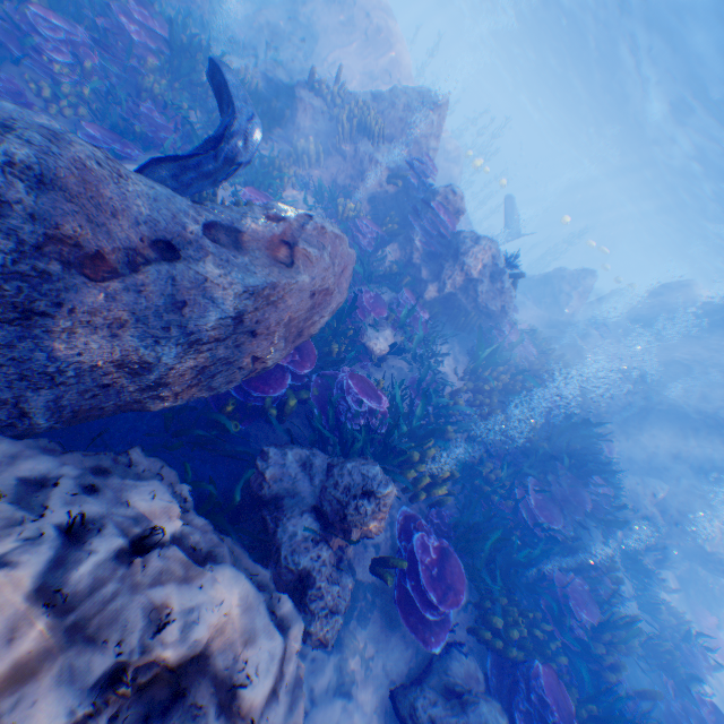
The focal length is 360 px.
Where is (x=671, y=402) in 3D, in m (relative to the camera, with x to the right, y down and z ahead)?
(12.95, 1.68, 15.15)

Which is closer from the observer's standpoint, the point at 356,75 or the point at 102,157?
the point at 102,157

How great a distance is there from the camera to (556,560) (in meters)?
8.76

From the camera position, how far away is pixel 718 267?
3077 cm

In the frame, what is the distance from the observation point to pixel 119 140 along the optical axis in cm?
709

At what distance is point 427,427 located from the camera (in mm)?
7715

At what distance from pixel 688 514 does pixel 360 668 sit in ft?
49.5

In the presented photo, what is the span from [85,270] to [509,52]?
4979cm

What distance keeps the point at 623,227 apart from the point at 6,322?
59.1 meters

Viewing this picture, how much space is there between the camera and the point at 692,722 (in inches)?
312

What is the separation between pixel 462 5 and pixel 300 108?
45.0m

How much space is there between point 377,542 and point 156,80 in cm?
1048

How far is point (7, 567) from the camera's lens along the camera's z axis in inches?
63.4

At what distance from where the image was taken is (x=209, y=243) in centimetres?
423

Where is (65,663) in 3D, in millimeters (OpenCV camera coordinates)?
(-1312, 1332, 1600)

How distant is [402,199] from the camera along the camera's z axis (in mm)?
10633

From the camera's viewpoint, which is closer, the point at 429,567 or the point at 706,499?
the point at 429,567

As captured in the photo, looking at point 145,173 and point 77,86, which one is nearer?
point 145,173

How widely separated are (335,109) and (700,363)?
61.1 ft

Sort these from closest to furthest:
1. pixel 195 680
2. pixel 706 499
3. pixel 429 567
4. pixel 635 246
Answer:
pixel 195 680
pixel 429 567
pixel 706 499
pixel 635 246

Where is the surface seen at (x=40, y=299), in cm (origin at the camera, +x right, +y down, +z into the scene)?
(-263, -51, 296)

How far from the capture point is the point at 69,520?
5.97 feet

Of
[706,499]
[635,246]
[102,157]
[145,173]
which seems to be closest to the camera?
[102,157]
